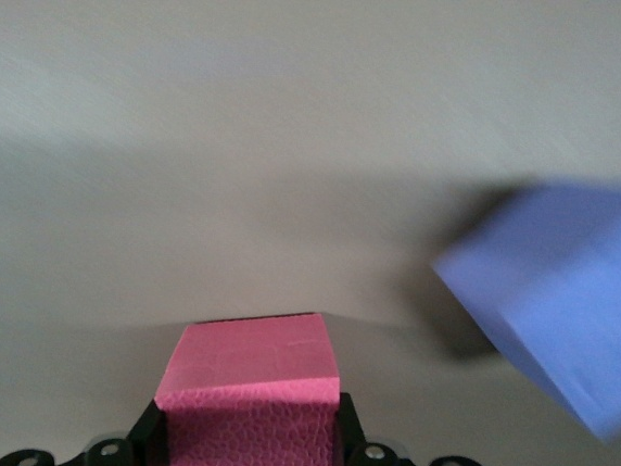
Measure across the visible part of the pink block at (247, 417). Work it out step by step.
Real span ≈ 5.4 cm
Opposite edges: (167, 417), (333, 417)
Apparent span = 333 - 167 = 166 px
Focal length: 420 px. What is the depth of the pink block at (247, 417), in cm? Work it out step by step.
Distance from the camera = focal length × real span / apparent span = 420 × 5.4 / 166 = 13.7 cm
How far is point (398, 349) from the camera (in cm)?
19.8
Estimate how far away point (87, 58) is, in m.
0.165
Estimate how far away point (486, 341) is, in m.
0.198
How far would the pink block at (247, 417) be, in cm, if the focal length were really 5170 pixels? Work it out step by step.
Distance from the camera = focal length × real span / apparent span = 5170 × 5.4 / 166 = 168.2 cm
